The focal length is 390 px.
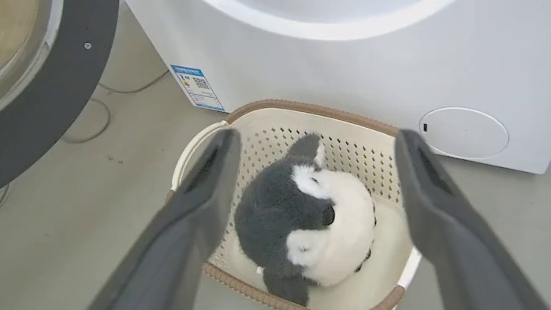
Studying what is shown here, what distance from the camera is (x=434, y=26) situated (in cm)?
38.7

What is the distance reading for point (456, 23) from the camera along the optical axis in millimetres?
372

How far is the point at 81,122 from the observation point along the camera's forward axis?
0.907m

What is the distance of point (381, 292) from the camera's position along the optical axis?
19.35 inches

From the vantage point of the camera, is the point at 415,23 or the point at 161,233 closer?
the point at 161,233

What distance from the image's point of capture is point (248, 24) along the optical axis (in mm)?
509

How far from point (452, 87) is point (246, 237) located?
294 millimetres

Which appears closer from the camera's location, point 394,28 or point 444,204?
point 444,204

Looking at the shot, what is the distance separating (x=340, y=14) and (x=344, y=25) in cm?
1.4

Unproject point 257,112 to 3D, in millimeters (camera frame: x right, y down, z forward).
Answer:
(-25, -62, 555)

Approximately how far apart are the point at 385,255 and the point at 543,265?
0.648ft

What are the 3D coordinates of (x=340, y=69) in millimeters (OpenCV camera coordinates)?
(86, -114, 503)

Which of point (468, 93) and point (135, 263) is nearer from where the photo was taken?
point (135, 263)

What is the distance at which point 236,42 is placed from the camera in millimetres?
551

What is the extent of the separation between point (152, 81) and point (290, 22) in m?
0.541

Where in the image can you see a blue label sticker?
(193, 87)

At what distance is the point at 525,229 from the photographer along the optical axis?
1.646ft

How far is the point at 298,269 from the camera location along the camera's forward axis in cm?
43.0
